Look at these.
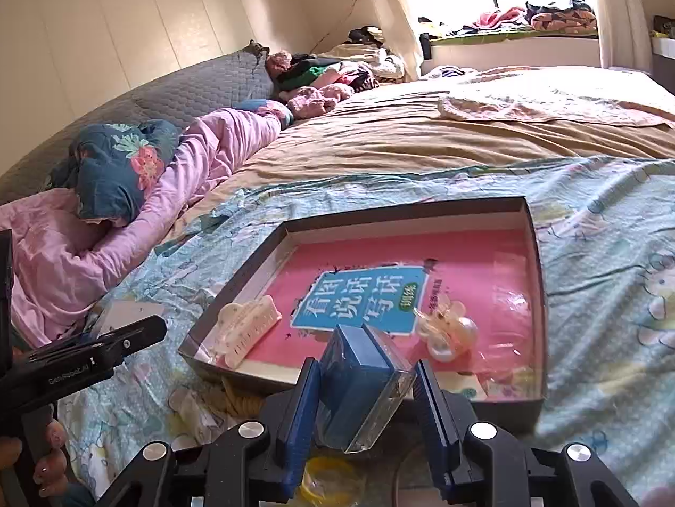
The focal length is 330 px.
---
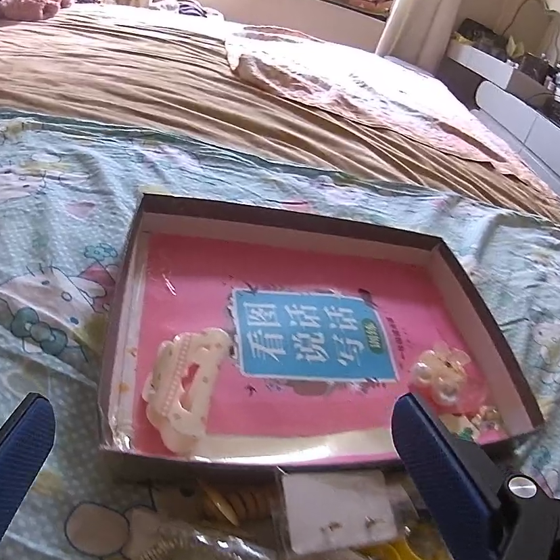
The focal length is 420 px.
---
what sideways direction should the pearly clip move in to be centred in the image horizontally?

right

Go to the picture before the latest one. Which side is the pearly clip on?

right

